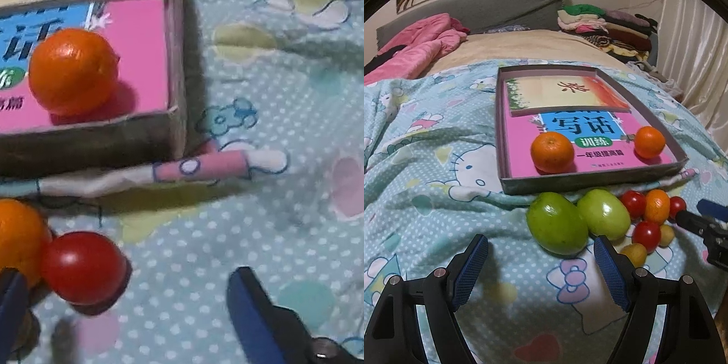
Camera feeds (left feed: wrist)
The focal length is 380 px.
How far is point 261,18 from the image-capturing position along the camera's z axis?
0.196 m

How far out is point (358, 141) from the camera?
16.4 centimetres

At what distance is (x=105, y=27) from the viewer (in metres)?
0.211

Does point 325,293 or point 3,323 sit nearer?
point 3,323

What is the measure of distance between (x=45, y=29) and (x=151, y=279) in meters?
0.172

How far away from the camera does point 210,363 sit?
117 millimetres

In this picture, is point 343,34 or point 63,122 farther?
point 343,34

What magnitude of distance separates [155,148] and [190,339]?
0.071 metres

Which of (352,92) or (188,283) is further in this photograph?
(352,92)

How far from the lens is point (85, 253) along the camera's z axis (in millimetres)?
126

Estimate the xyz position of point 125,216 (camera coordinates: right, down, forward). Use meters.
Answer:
(-0.023, 0.014, 0.151)

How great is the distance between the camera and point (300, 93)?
19.2 cm

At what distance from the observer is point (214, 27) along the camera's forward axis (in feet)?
0.663

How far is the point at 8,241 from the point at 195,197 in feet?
0.246

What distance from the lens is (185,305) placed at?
129 mm

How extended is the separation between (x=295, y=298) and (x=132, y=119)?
8.6 centimetres

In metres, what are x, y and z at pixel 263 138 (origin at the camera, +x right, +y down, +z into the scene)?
(0.037, -0.019, 0.168)

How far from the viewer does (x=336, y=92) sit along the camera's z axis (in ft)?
0.632

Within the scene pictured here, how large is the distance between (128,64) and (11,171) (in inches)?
3.33

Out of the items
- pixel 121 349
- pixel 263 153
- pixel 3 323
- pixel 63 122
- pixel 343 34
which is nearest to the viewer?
pixel 3 323

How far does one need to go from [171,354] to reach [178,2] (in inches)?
6.50

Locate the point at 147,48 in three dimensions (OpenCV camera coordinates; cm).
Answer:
(-1.8, -7.4, 19.8)

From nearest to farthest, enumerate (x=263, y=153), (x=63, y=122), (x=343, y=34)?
(x=263, y=153), (x=63, y=122), (x=343, y=34)
